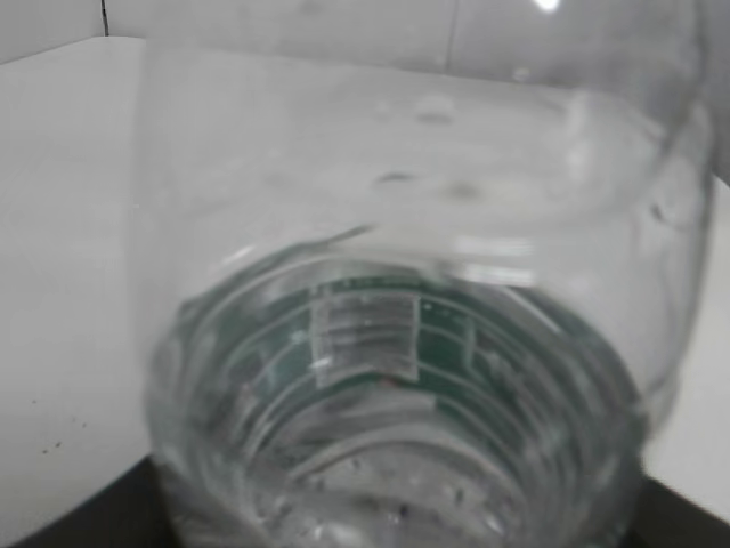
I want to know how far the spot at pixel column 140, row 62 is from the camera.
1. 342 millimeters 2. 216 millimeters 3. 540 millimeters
3.
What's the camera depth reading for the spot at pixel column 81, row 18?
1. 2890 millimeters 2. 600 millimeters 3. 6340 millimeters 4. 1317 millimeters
2.
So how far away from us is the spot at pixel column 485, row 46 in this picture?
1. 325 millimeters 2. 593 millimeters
2.
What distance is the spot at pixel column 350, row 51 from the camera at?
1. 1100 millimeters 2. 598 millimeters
2.
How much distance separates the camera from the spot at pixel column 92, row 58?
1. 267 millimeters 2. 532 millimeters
2.
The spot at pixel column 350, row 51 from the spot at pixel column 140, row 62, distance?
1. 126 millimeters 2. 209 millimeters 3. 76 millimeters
2.
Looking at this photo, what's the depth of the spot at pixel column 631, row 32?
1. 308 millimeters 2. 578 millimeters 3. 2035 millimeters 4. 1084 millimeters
2.
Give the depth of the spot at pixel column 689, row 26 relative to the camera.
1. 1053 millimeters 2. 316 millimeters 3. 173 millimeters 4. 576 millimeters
4.
